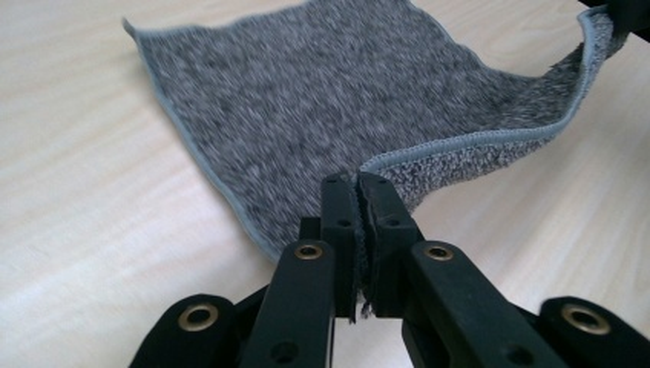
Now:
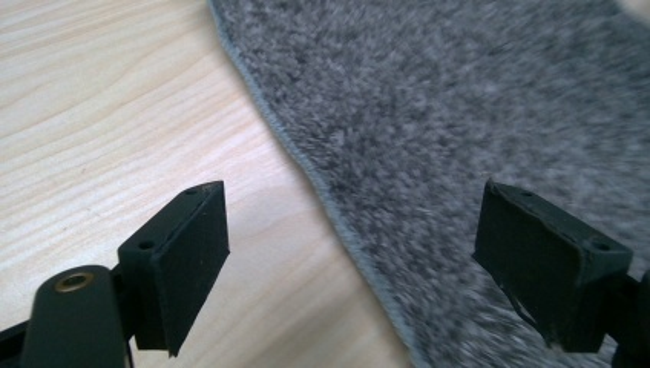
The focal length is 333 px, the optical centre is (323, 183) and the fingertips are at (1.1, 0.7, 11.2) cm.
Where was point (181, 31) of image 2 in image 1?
[121, 86]
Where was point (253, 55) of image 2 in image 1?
[185, 105]
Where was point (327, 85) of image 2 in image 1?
[247, 129]
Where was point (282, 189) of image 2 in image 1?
[214, 219]
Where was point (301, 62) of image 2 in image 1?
[226, 110]
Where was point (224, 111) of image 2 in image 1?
[161, 156]
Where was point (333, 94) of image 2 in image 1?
[252, 137]
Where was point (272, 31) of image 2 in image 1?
[201, 85]
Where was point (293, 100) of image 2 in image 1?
[218, 142]
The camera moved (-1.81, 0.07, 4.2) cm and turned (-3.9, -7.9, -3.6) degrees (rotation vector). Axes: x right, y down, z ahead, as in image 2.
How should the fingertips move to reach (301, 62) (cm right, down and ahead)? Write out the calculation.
In image 1: (226, 110)
Lens distortion: small
With the camera's turn undone = (226, 110) rotated by (3.9, 7.9, 3.6) degrees = (278, 84)
Shift in x = 278 - 301 = -23 px
Pixels from centre = 278 - 323 = -45 px
Depth = (focal length × move right - pixels from centre × move ahead) / shift = (333 × (-1.81) - (-45) × 4.2) / (-23) = (-602.73 - (-189)) / (-23) = -413.73 / (-23) = 18.0 cm
Right of the camera = (x - centre x) × depth / focal length = (301 - 323) × 18.0 / 333 = -1.2 cm
Down from the camera = (y - centre y) × depth / focal length = (62 - 183) × 18.0 / 333 = -6.5 cm
Offset = (right, down, depth) - fingertips = (-1.2, -6.5, 18.0) - (1.1, 0.7, 11.2) = (-2.3, -7.2, 6.8) cm
Between the fingers? no
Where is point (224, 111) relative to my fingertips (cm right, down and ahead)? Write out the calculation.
In image 1: (161, 156)
Lens distortion: small
With the camera's turn undone = (161, 156) rotated by (3.9, 7.9, 3.6) degrees = (216, 127)
Shift in y = 127 - 111 = 16 px
Pixels from centre = 127 - 183 = -56 px
Depth = (focal length × move down - pixels from centre × move ahead) / shift = (333 × 0.07 - (-56) × 4.2) / 16 = (23.31 - (-235.2)) / 16 = 258.51 / 16 = 16.2 cm
Right of the camera = (x - centre x) × depth / focal length = (224 - 323) × 16.2 / 333 = -4.8 cm
Down from the camera = (y - centre y) × depth / focal length = (111 - 183) × 16.2 / 333 = -3.5 cm
Offset = (right, down, depth) - fingertips = (-4.8, -3.5, 16.2) - (1.1, 0.7, 11.2) = (-5.9, -4.2, 5.0) cm
Between the fingers? no
